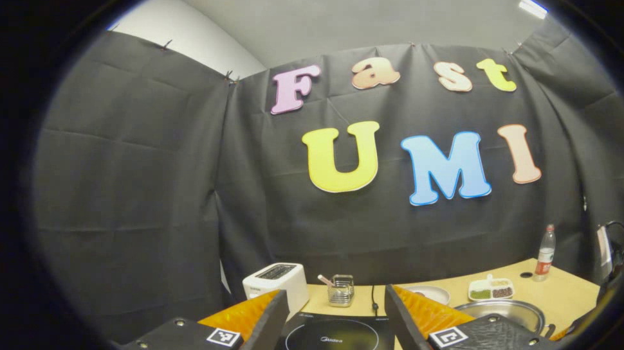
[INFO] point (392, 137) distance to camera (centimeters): 85.4
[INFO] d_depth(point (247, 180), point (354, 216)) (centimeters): 20.0
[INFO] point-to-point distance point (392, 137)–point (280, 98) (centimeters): 68.9
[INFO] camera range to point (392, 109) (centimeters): 88.4
